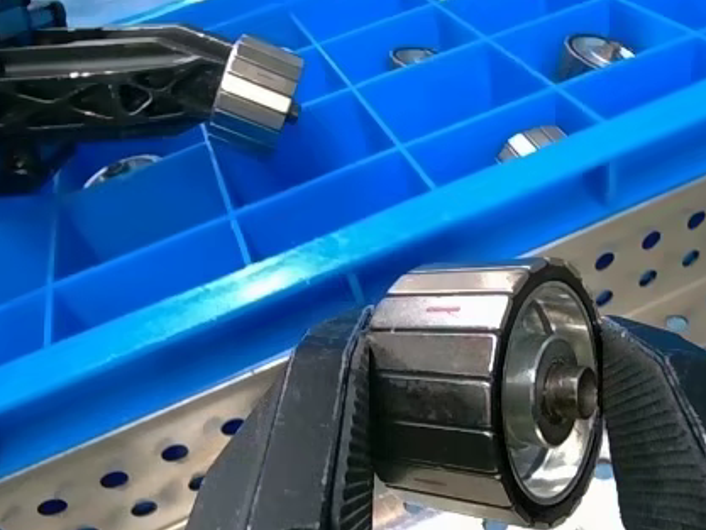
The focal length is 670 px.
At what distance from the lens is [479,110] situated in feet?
0.83

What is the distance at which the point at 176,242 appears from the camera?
20.0cm

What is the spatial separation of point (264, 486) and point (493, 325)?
1.41 inches

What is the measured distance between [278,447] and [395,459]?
1.07 inches

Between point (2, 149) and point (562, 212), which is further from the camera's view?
point (2, 149)

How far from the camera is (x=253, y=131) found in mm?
195

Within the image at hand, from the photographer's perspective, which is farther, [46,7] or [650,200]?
[46,7]

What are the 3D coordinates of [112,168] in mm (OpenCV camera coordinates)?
(-86, -35, 249)

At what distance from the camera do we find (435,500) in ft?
0.30

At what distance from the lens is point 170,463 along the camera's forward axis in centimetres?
16.4

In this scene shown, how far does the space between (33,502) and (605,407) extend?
5.15 inches

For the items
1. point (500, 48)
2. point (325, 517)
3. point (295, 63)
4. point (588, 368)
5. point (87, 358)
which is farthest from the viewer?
point (500, 48)

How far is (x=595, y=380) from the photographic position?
0.302 feet

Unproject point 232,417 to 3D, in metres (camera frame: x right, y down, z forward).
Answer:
(-0.028, 0.036, 0.161)

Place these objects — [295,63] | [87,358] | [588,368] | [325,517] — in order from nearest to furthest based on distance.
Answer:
[325,517] < [588,368] < [87,358] < [295,63]

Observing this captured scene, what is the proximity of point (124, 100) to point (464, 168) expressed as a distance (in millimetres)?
102

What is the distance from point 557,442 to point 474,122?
13.6cm

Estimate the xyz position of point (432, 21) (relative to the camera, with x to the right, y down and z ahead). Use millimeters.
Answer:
(34, -103, 281)

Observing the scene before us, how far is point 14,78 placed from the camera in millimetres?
188

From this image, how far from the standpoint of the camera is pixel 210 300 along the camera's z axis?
0.463 feet

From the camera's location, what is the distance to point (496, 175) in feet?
0.50

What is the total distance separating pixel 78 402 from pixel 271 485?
0.349 ft

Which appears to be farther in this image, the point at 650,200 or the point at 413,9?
the point at 413,9
